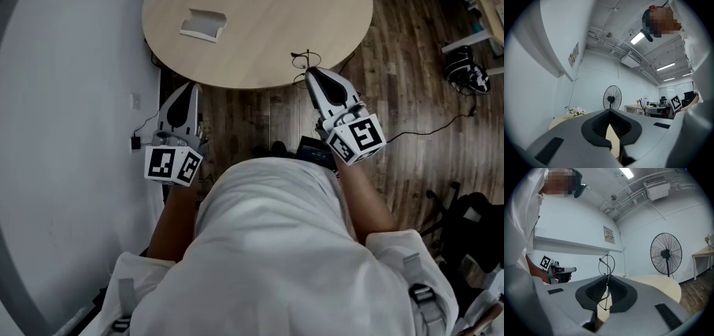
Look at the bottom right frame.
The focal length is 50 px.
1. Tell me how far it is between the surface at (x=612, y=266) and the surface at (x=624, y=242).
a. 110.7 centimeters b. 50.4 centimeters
a.
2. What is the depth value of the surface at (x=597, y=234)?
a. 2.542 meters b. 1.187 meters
b.
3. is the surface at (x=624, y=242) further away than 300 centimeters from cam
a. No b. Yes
a.
